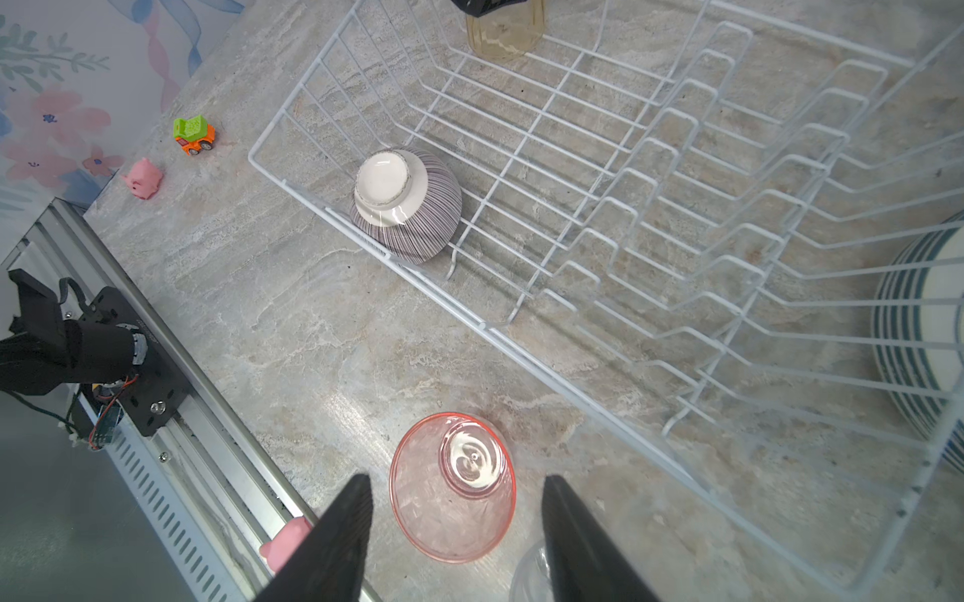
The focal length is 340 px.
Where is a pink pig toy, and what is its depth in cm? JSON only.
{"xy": [145, 176], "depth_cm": 44.9}
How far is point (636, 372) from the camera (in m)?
0.285
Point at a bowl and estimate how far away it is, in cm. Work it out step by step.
Pixel: (406, 195)
Endpoints: (361, 166), (453, 233)
Span in the image = sqrt((453 - 361)^2 + (233 - 166)^2) = 114 px
Physical span ≈ 9.6 cm
Distance from the camera = focal length * physical span / span in the image = 340 * 9.6 / 114 = 28.6 cm
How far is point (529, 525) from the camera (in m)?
0.279
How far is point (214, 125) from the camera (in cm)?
46.8
